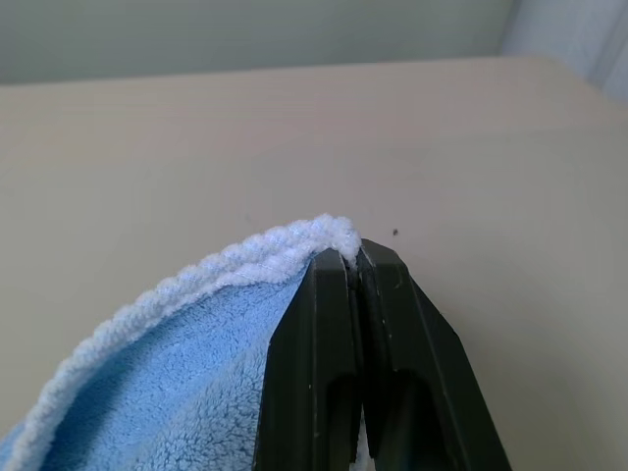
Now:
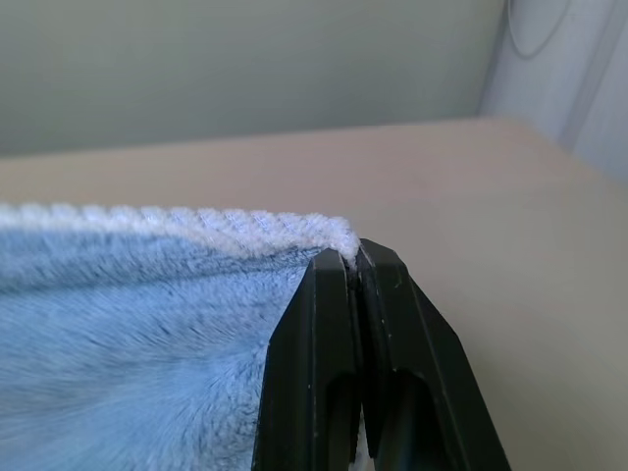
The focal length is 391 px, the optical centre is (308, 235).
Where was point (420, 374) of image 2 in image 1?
on the gripper
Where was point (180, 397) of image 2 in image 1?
hidden
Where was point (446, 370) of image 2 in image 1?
on the gripper
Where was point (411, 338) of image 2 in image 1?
on the gripper
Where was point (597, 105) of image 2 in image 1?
out of view
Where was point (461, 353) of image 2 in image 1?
on the gripper
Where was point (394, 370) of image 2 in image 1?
on the gripper
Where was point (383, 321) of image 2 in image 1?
on the gripper
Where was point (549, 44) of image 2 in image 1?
out of view
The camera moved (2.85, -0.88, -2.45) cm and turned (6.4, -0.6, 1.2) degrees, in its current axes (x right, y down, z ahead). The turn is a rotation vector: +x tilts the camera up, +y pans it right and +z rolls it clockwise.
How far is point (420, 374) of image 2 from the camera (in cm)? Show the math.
In image 1: it moves with the camera, so can't triangulate
Estimated depth: about 6.0 cm
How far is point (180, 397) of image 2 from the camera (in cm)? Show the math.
In image 1: hidden, so can't triangulate
Estimated depth: about 9.8 cm
